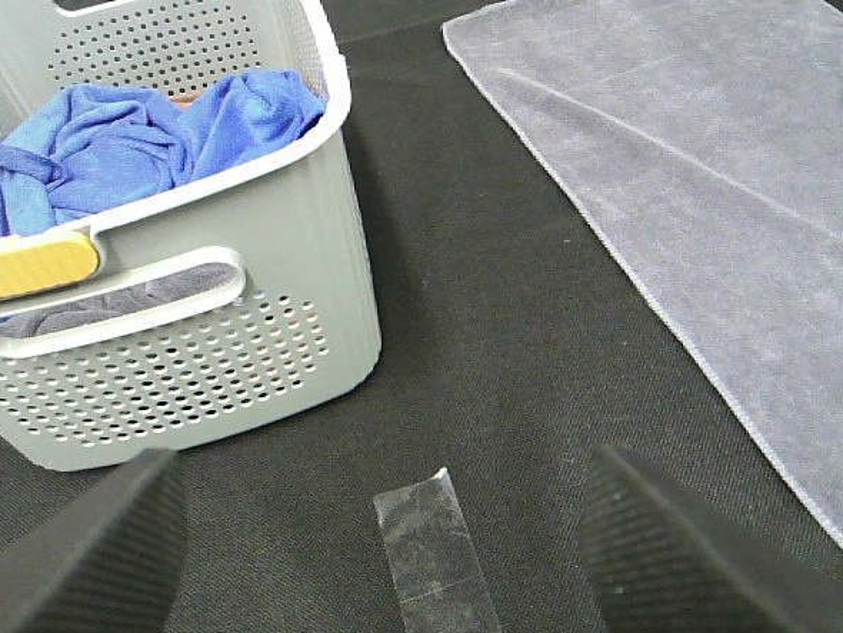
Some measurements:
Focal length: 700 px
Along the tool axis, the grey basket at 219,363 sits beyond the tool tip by 240 millimetres.
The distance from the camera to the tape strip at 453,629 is 345 millimetres.
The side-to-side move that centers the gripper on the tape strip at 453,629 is 37 millimetres right.
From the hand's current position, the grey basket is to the left.
